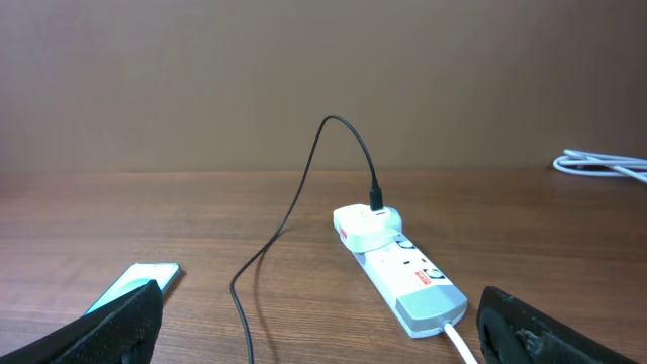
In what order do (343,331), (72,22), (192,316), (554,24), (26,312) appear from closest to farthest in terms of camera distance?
(343,331) → (192,316) → (26,312) → (554,24) → (72,22)

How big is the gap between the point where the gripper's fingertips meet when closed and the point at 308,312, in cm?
24.8

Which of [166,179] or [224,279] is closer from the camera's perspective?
[224,279]

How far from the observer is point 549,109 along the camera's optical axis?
0.544 meters

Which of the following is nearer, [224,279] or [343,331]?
[343,331]

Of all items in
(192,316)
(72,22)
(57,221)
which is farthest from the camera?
(72,22)

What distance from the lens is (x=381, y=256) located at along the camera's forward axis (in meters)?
0.353

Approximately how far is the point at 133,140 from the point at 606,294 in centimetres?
78.6

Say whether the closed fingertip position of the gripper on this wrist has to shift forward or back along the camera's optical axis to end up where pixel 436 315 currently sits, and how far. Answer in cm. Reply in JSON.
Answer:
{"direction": "forward", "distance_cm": 18.6}

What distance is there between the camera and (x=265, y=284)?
36.4 cm

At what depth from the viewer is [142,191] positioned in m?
0.616

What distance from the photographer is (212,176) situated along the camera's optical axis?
0.655 m

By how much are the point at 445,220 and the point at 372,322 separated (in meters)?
0.209

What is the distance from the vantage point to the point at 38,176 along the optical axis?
731mm

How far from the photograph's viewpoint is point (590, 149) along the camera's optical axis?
56.4 cm

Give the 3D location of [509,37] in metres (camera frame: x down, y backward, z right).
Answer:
(-0.223, -0.505, 0.293)

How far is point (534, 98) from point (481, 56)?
11.7cm

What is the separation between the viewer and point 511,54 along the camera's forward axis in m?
0.515

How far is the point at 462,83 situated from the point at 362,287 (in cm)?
39.0

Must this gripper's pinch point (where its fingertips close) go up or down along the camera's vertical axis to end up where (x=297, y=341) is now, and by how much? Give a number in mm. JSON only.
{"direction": "down", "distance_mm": 110}

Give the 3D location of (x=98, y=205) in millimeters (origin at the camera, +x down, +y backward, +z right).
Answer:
(43, -572, -390)

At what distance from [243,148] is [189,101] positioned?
133 millimetres

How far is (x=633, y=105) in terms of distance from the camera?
1.721ft

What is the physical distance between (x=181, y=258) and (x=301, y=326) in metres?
0.196

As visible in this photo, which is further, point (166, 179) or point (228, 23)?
point (166, 179)

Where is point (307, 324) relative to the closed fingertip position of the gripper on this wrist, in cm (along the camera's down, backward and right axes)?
(10.1, -21.6, -1.2)

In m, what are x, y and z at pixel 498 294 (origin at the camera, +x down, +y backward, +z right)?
(0.030, -0.085, 0.047)
